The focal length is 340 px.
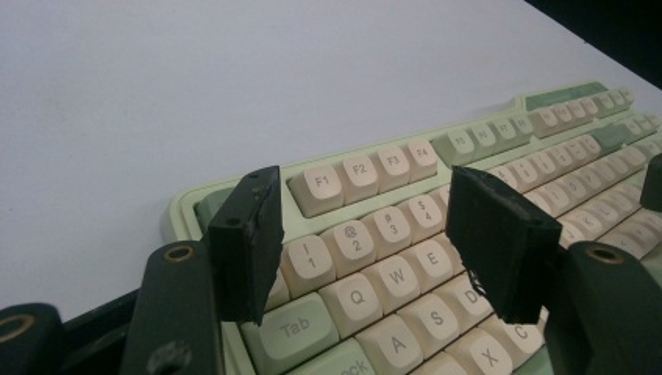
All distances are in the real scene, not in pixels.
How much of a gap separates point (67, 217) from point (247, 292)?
4.38 inches

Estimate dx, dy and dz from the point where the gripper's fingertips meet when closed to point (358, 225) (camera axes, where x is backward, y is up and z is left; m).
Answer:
(-0.012, -0.008, 0.000)

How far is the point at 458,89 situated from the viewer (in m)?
0.28

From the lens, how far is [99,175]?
151 mm

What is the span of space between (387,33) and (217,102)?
0.631 ft

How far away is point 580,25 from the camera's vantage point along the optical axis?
51.3cm

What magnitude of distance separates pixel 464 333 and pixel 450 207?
5.2 centimetres

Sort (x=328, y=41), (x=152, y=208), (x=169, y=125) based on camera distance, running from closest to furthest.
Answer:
(x=152, y=208) < (x=169, y=125) < (x=328, y=41)

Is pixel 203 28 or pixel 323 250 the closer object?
pixel 323 250

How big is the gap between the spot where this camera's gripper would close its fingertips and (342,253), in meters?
0.02

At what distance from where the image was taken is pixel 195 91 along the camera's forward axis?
20.3 cm

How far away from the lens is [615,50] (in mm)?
484

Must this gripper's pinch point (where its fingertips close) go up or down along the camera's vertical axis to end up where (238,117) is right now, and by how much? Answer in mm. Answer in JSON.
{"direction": "up", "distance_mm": 47}

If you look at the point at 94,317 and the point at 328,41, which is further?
the point at 328,41

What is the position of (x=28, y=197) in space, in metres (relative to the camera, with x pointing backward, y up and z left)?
(-0.137, -0.004, 0.122)

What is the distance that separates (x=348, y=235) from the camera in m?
0.12

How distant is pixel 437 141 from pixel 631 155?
0.482 feet

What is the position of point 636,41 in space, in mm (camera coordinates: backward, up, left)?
(-474, 205, -432)

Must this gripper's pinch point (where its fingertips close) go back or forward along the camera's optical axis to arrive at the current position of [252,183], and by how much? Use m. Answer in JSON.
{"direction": "back", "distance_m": 0.024}

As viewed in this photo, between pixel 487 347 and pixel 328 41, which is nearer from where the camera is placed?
pixel 487 347

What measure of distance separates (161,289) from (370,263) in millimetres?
81

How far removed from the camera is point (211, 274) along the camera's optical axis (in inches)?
2.69

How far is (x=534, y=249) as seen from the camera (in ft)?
0.22

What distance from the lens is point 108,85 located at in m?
0.19

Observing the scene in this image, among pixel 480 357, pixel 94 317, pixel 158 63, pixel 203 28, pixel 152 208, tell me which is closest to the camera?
pixel 94 317

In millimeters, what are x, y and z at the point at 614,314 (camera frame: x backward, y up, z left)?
(-50, -19, -42)

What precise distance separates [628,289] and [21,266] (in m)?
0.17
